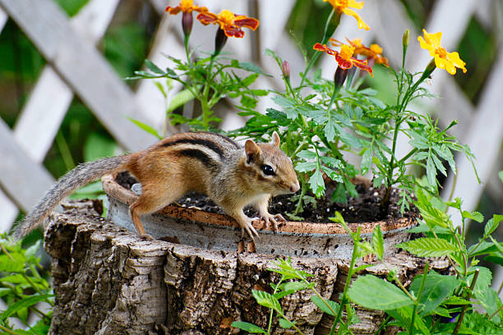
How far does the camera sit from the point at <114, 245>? Its depth is about 0.567 m.
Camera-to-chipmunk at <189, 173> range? Close to 0.608 m.
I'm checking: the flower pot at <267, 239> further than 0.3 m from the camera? Yep
